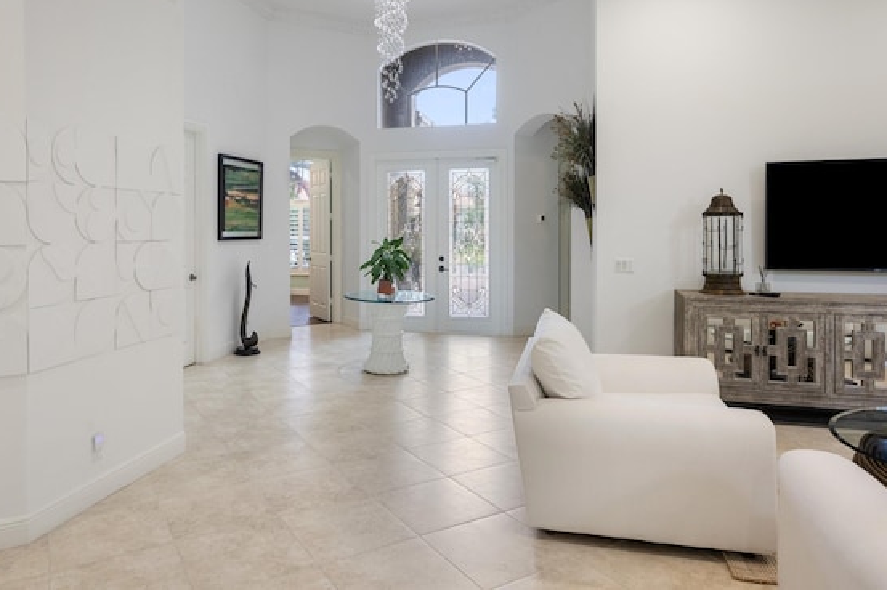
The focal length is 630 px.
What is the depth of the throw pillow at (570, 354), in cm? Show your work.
Opposite edges: (547, 308), (572, 399)
Actual size ≈ 39.2 cm
Size in the image = √((572 - 547)² + (399 - 308)²) = 94 px
Distance = focal length × actual size / size in the image = 630 × 39.2 / 94 = 262.7 cm
